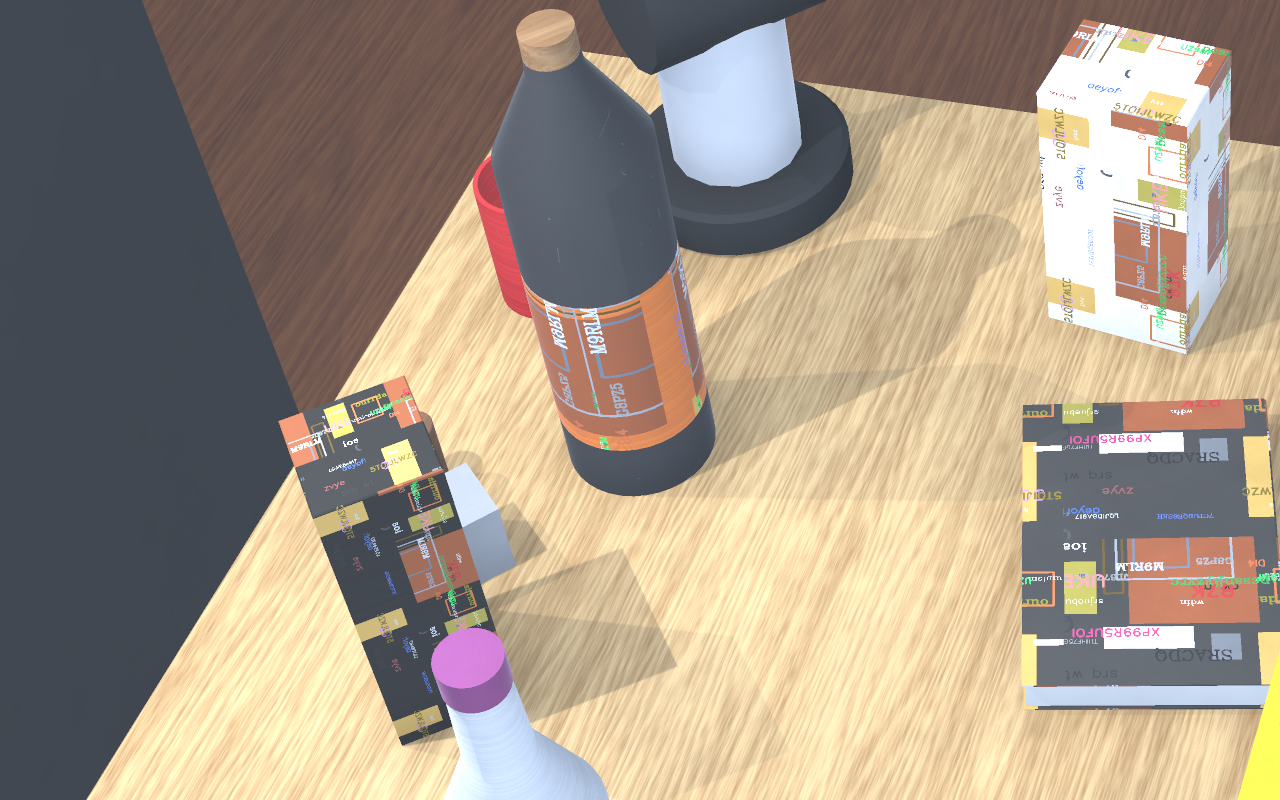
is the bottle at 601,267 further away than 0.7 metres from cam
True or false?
True.
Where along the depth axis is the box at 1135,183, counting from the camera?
1.36 metres.
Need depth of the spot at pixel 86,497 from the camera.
1.93 metres.
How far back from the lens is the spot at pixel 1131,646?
1.28 metres.
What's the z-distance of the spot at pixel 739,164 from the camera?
1.54 metres.
